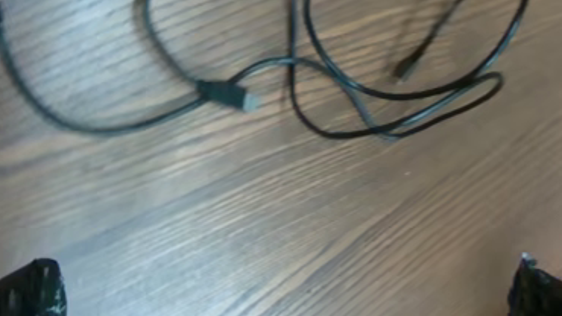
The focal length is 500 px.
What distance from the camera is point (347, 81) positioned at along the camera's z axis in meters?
0.386

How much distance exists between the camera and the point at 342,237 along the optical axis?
16.31 inches

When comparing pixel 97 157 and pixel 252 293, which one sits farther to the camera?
pixel 252 293

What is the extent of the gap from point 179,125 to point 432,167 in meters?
0.234

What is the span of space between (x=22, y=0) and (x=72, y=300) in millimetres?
188

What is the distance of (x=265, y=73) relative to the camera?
1.168ft

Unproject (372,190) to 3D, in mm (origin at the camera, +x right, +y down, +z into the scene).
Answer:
(78, 27, 419)

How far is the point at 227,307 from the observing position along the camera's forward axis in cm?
37.9

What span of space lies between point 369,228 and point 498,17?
9.15 inches

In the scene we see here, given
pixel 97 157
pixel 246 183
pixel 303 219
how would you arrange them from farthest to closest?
pixel 303 219 → pixel 246 183 → pixel 97 157

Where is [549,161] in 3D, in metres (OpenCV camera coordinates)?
(0.285, 0.004, 0.518)

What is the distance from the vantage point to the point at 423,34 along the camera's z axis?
0.413 m

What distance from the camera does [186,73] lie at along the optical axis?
328mm

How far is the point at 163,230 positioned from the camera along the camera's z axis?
0.345 m

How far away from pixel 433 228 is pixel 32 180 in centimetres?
33.4

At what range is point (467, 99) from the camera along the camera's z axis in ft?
1.474

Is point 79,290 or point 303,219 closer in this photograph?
point 79,290

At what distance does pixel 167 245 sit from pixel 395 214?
0.650ft

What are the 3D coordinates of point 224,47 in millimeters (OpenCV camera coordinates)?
(-39, -77, 339)

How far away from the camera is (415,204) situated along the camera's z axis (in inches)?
17.48

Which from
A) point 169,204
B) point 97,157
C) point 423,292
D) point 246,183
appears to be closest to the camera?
point 97,157

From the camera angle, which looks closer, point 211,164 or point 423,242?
point 211,164

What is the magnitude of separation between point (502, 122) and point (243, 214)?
10.87 inches
